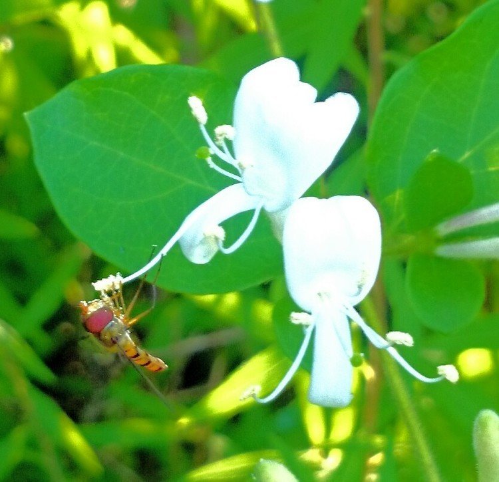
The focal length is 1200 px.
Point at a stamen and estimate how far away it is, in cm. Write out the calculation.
Location: (388, 348)
Endpoints: (343, 308), (435, 382)
Apparent size = √((435 - 343)² + (382 - 308)²) = 118 px
Real size ≈ 1.1 cm
Depth = focal length × real size / apparent size = 1200 × 1.1 / 118 = 11.2 cm
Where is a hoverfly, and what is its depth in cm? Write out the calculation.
Location: (117, 323)
Endpoints: (94, 283), (150, 371)
Apparent size = √((150 - 94)² + (371 - 283)²) = 104 px
Real size ≈ 1.2 cm
Depth = focal length × real size / apparent size = 1200 × 1.2 / 104 = 13.8 cm
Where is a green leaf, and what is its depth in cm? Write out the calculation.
Location: (142, 171)
Endpoints: (70, 85), (239, 288)
Apparent size = √((239 - 70)² + (288 - 85)²) = 264 px
Real size ≈ 2.7 cm
Depth = focal length × real size / apparent size = 1200 × 2.7 / 264 = 12.3 cm
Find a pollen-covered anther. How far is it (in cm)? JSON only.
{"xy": [108, 283], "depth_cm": 11.5}
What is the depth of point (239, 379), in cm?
14.3
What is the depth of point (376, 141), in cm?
12.3
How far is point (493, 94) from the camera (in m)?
0.121
